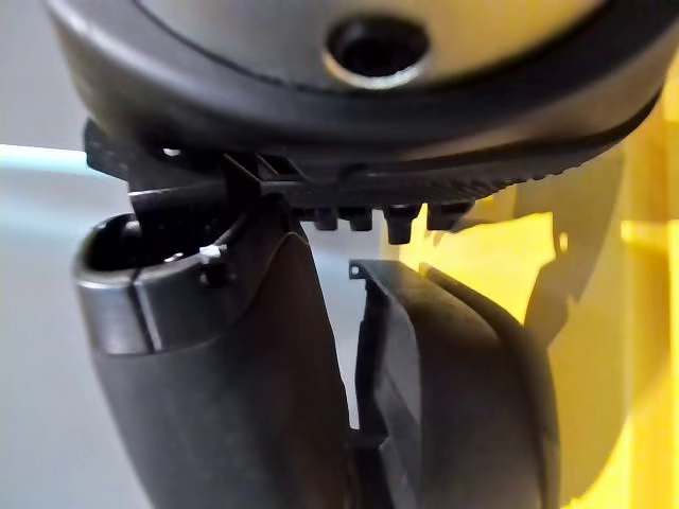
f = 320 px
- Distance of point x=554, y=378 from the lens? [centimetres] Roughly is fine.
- Depth: 11 cm.
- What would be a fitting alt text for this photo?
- Close-up of black plastic mechanical parts in front of a pale and bright yellow background.
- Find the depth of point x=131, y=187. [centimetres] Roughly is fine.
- Its depth is about 6 cm.
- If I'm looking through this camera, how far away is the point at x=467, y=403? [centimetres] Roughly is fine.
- Close to 11 cm.
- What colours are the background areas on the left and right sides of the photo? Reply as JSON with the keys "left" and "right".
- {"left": "pale grey", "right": "yellow"}
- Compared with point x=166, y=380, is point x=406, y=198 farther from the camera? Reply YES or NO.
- YES
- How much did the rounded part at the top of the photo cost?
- The photo can't tell us what that part cost.
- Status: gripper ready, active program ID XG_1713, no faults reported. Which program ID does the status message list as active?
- XG_1713
